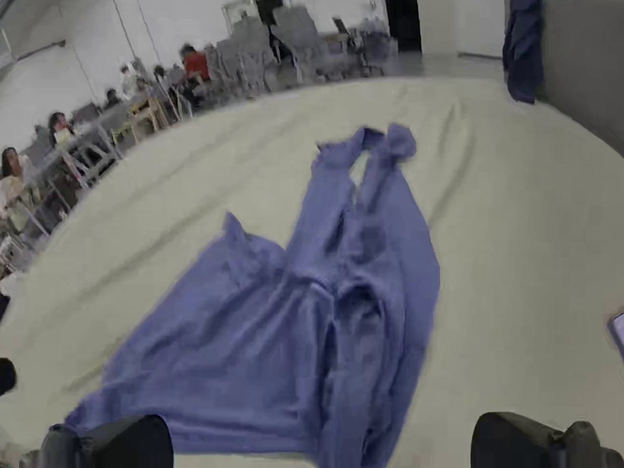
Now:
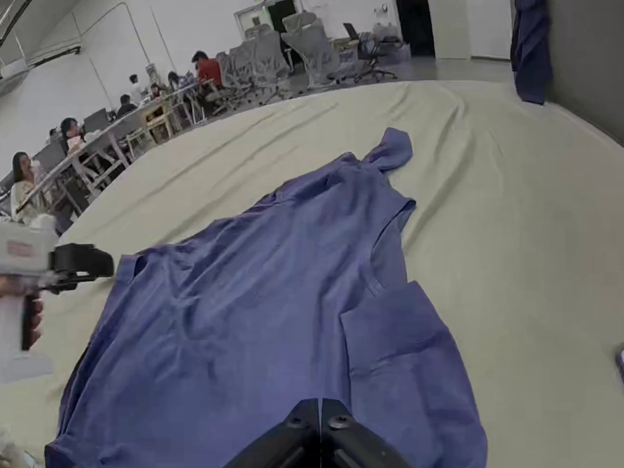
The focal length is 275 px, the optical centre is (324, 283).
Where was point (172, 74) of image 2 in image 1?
[157, 67]
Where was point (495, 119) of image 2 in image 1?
[489, 117]
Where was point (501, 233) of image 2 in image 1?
[502, 222]
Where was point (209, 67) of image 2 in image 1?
[196, 61]
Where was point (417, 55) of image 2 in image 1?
[404, 51]
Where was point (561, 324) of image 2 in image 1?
[559, 302]
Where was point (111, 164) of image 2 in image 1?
[101, 157]
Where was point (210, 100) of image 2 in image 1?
[197, 94]
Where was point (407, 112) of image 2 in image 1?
[406, 108]
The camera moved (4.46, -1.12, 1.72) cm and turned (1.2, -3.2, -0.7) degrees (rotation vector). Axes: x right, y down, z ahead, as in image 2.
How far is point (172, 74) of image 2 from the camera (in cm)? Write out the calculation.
In image 1: (157, 67)
Lens distortion: too large to triangulate
Depth: about 434.7 cm
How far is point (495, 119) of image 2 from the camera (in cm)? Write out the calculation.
In image 1: (489, 117)
Lens distortion: too large to triangulate
Depth: about 53.8 cm
